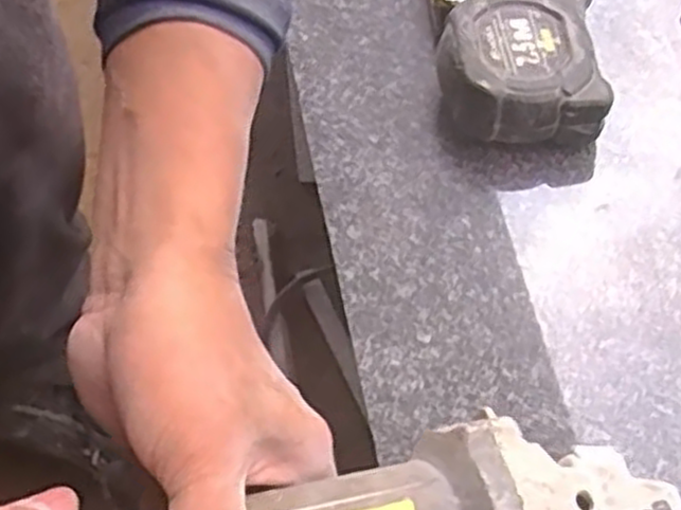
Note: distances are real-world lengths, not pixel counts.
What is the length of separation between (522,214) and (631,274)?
0.198 feet

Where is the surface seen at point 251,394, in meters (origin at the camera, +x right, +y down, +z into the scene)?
(-0.028, 0.046, 0.268)

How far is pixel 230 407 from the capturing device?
259 mm

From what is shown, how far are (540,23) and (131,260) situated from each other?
24.3 cm

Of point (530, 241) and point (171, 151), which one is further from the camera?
point (530, 241)

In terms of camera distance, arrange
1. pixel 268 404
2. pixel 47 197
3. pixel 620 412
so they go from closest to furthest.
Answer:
pixel 268 404 < pixel 47 197 < pixel 620 412

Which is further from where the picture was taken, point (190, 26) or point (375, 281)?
point (375, 281)

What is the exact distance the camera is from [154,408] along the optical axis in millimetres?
249

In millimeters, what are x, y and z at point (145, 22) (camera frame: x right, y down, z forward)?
(-76, -91, 321)

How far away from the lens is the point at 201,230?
0.278m

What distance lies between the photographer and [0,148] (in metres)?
0.255

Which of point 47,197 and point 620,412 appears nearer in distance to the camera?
point 47,197

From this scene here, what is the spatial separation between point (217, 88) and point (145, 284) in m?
0.089

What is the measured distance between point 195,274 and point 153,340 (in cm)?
2.9

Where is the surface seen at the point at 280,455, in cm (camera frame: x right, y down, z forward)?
(-2.0, 6.9, 28.0)

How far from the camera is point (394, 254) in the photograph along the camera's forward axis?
1.292 feet

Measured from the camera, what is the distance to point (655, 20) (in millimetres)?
449

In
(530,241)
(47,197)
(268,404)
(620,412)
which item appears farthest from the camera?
(530,241)

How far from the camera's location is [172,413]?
9.76 inches

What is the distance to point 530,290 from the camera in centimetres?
37.6

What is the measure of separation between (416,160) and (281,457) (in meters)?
0.193

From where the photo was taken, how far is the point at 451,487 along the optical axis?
26.9 centimetres
